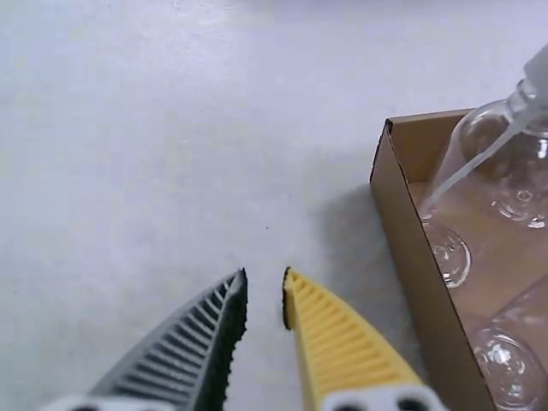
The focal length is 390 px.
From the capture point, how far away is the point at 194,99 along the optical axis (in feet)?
0.89

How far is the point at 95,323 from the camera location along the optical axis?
0.616 feet

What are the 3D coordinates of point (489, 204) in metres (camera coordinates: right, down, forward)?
(0.118, -0.001, 0.213)

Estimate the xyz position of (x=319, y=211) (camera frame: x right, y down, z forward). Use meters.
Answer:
(0.026, 0.003, 0.220)

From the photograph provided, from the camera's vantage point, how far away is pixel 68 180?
235 millimetres

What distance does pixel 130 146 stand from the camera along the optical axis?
249 millimetres

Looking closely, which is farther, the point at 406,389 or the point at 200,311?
the point at 200,311

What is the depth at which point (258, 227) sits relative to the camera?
215 mm

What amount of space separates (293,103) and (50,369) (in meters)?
0.21

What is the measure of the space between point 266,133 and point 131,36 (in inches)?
6.04

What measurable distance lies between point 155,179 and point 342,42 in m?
0.18

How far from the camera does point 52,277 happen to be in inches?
7.92

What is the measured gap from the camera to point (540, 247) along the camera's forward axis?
7.99 inches

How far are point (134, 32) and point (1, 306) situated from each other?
0.751 ft

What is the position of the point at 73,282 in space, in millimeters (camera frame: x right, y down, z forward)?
(-103, 39, 199)

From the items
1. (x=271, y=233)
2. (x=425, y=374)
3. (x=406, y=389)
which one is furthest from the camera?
(x=271, y=233)

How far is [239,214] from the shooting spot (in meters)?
0.22

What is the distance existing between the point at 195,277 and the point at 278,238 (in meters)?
0.05

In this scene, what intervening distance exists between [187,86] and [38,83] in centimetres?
11.1

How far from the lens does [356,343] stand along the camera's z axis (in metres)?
0.10

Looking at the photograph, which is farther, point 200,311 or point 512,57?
point 512,57

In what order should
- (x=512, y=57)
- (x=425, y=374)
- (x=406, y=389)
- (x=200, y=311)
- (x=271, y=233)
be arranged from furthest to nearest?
(x=512, y=57) > (x=271, y=233) > (x=425, y=374) > (x=200, y=311) > (x=406, y=389)

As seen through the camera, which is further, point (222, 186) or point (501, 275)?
point (222, 186)
